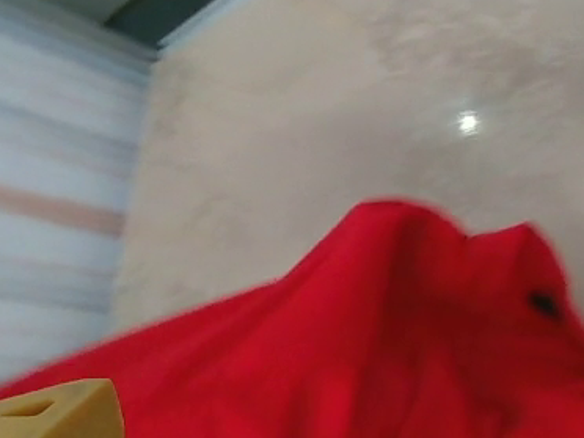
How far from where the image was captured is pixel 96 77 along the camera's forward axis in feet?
2.995

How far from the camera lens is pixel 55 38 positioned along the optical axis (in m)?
0.870

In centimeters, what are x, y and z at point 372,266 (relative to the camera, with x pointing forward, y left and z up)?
(22.5, -3.0, -1.7)

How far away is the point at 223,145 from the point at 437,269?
468mm

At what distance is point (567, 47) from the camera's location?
36.7 centimetres

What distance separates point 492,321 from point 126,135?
0.764 meters

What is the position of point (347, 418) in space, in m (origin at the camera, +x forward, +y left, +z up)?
(0.192, -0.017, -0.061)

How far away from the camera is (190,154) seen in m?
0.745

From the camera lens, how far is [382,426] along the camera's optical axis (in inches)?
7.95

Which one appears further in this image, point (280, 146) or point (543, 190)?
point (280, 146)

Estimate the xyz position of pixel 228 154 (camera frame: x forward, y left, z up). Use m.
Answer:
(0.673, 0.067, 0.070)

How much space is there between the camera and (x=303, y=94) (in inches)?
23.11

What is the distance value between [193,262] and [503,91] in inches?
15.37

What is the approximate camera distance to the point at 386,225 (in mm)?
233

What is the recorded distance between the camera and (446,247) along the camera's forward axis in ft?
0.819

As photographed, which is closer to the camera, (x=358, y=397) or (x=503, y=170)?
(x=358, y=397)

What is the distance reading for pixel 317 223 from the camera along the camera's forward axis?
1.720 ft

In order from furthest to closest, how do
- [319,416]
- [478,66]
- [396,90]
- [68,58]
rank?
[68,58]
[396,90]
[478,66]
[319,416]

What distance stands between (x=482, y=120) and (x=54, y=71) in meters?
0.666

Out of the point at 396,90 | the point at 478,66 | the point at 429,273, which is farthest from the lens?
the point at 396,90

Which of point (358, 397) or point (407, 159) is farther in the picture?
point (407, 159)

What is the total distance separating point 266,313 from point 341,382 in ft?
0.116

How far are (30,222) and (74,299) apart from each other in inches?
4.51
